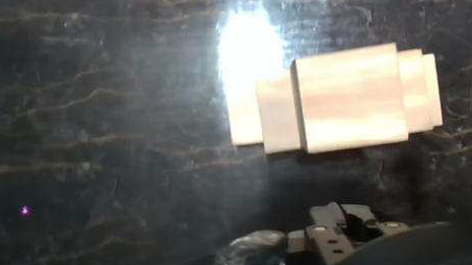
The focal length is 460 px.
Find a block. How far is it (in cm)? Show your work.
Pixel: (347, 89)
Opposite edges: (342, 52), (355, 147)
Span in the image = sqrt((355 - 342)^2 + (147 - 52)^2) = 96 px
Physical span ≈ 5.8 cm
Depth = focal length * physical span / span in the image = 460 * 5.8 / 96 = 27.8 cm
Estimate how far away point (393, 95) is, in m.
0.277
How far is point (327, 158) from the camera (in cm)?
44.5
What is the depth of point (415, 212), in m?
0.444
